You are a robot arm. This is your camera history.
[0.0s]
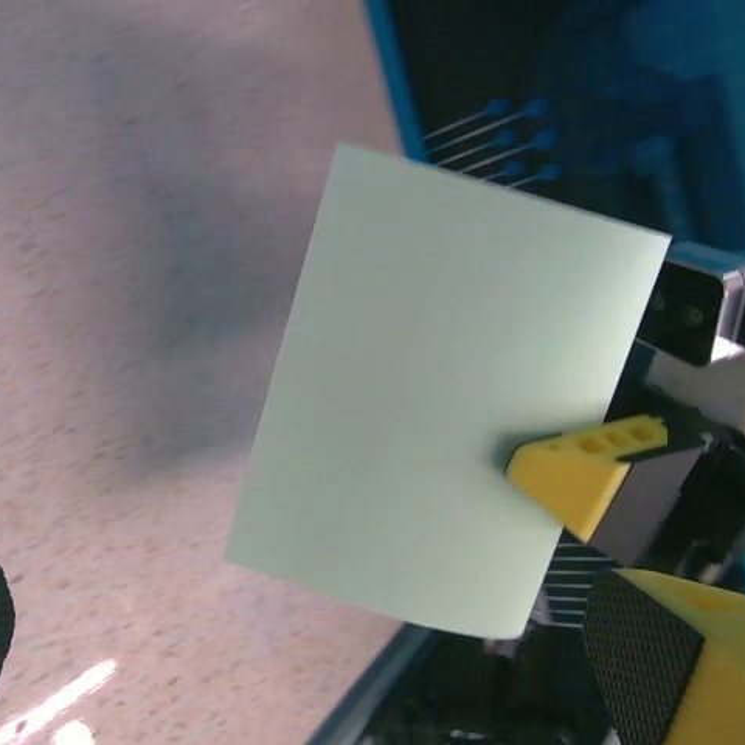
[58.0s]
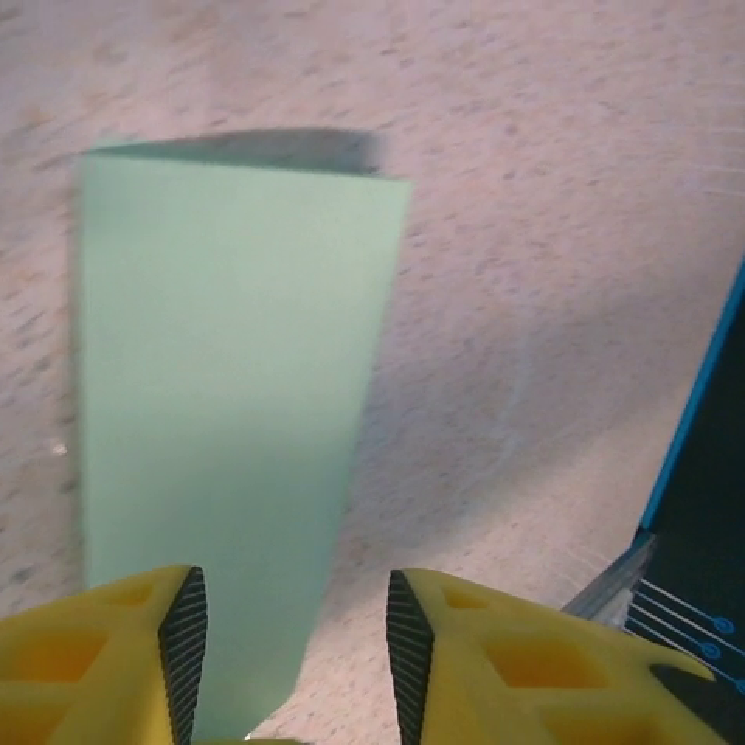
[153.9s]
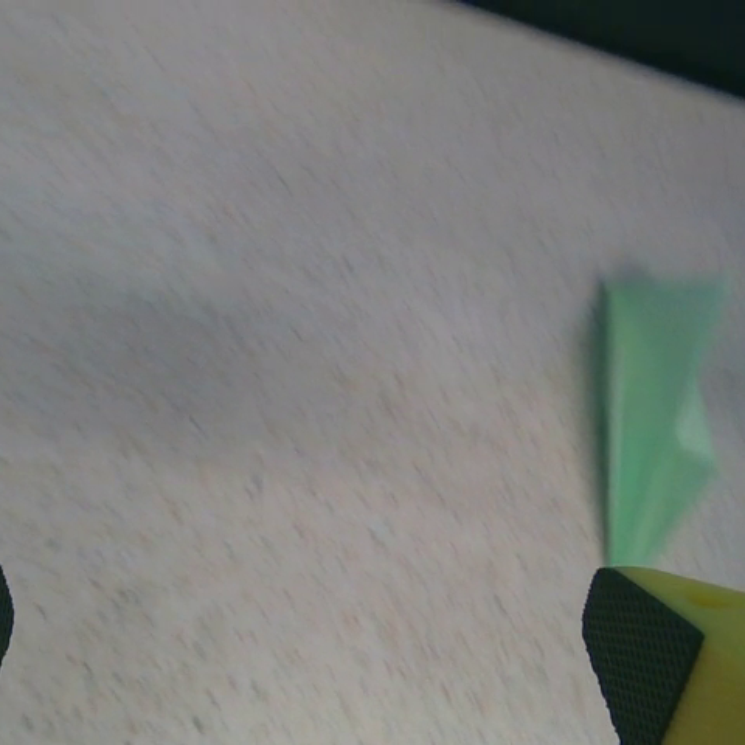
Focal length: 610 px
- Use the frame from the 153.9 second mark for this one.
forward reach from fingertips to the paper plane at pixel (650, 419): 10.0 inches
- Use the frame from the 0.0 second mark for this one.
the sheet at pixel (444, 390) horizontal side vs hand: Right
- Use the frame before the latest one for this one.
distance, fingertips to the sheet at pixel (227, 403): 3.6 inches
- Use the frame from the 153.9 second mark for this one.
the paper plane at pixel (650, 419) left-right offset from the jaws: 8.6 inches right
